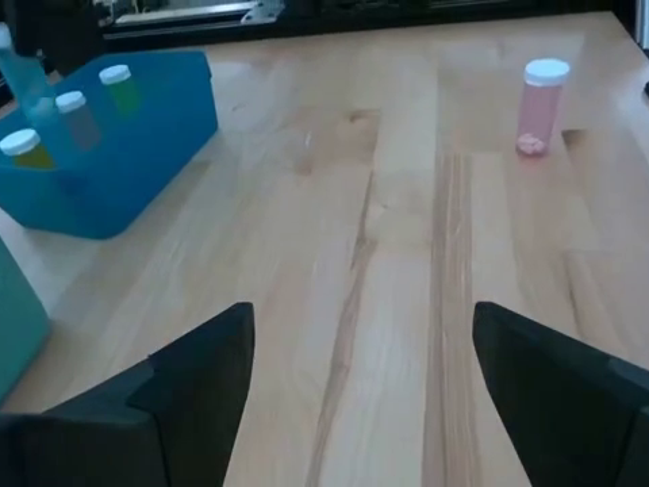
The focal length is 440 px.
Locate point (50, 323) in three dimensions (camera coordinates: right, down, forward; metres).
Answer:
(-0.168, 0.049, 0.267)

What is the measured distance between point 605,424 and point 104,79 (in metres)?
0.436

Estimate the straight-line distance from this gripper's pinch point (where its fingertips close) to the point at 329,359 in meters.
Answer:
0.118

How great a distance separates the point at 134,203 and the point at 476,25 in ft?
1.410

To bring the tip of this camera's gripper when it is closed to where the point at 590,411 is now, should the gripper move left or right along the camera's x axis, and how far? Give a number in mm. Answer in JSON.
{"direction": "right", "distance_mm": 30}

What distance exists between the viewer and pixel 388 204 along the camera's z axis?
301 mm

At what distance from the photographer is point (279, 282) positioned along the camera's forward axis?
0.868 feet

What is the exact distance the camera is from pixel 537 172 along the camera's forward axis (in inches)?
11.91

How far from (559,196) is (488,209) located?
46 millimetres

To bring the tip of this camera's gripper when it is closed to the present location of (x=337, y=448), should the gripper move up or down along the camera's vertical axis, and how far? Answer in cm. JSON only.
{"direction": "down", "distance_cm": 6.9}

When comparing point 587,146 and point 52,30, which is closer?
point 587,146

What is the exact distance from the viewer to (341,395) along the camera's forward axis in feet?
0.674

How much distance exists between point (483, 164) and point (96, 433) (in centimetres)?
31.5

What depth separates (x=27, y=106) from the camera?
335 millimetres

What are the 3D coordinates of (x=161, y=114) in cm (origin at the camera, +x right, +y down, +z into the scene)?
(-12.5, -9.9, 33.6)

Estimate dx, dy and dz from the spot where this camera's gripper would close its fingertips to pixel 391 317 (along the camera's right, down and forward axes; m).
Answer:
(0.025, 0.019, 0.124)

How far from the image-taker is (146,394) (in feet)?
0.207

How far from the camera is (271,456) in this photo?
0.623 feet

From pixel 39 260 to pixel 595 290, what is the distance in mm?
358

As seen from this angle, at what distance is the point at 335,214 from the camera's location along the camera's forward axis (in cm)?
30.2

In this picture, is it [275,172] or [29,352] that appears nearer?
[29,352]

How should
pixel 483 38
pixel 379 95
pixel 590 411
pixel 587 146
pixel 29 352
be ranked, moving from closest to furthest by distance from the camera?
pixel 590 411, pixel 29 352, pixel 587 146, pixel 379 95, pixel 483 38

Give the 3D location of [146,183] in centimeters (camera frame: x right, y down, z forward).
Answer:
(-13.7, -4.6, 33.6)

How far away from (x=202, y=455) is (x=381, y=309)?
0.562ft

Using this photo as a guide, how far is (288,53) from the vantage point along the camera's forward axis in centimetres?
53.0

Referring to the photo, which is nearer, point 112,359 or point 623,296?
point 623,296

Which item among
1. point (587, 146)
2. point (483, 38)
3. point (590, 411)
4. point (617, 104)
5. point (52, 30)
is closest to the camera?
point (590, 411)
